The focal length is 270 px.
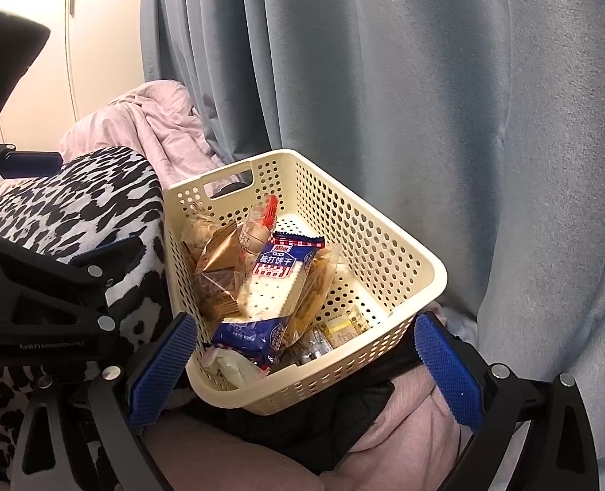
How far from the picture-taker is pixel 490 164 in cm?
19.7

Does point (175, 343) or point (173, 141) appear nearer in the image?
point (175, 343)

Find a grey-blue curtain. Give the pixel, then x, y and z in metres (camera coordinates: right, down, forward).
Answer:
[439,103], at (0.112, -0.115, 0.180)

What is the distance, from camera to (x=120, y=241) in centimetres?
11.8

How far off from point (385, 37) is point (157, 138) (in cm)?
77.5

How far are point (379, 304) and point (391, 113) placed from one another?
0.197m

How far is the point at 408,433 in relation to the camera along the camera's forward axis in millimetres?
200

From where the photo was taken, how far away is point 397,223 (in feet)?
0.987

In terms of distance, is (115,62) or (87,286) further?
(115,62)

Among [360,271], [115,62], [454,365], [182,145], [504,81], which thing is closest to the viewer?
[454,365]

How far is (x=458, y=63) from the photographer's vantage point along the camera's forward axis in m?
0.155

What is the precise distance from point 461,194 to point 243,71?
14.55 inches

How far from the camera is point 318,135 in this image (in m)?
0.361

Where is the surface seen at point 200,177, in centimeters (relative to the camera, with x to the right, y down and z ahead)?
(-13.3, -8.8, 33.1)

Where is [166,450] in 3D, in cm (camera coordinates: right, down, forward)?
(-10.1, 15.3, 14.1)

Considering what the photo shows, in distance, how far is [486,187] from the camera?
20.5cm

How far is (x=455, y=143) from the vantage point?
191 millimetres

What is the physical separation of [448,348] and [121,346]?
16.0 centimetres
